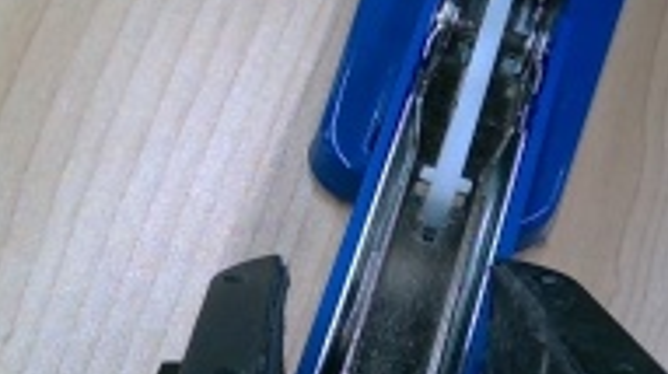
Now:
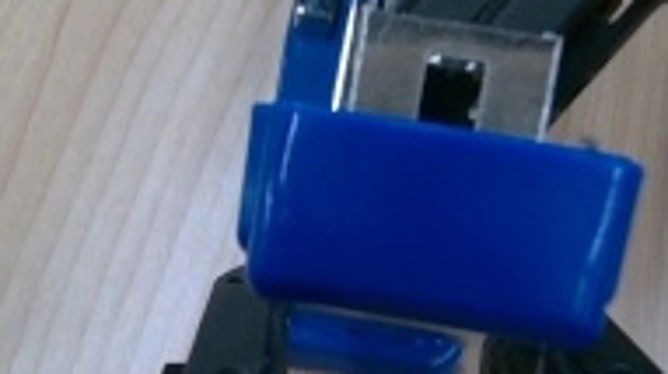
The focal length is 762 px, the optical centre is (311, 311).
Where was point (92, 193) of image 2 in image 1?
[152, 0]
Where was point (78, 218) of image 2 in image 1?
[136, 25]
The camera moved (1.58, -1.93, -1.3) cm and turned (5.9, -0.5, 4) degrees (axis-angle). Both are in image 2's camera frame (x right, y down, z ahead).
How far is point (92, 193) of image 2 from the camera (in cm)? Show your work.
Match in image 1: (152, 0)
Lens distortion: small
With the camera's turn undone = (152, 0) rotated by (-5.9, 0.5, -4) degrees = (146, 100)
Parallax in y = 100 − 193 = -93 px
Pixels from centre = 100 − 311 = -211 px
Depth = (focal length × move down − pixels from centre × move ahead) ÷ parallax = (762 × (-1.93) − (-211) × (-1.3)) ÷ (-93) = (-1470.66 − 274.3) ÷ (-93) = -1744.96 ÷ (-93) = 18.8 cm
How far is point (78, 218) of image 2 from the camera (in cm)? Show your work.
Match in image 1: (136, 25)
Lens distortion: small
With the camera's turn undone = (136, 25) rotated by (-5.9, 0.5, -4) degrees = (132, 124)
Parallax in y = 124 − 218 = -94 px
Pixels from centre = 124 − 311 = -187 px
Depth = (focal length × move down − pixels from centre × move ahead) ÷ parallax = (762 × (-1.93) − (-187) × (-1.3)) ÷ (-94) = (-1470.66 − 243.1) ÷ (-94) = -1713.76 ÷ (-94) = 18.2 cm
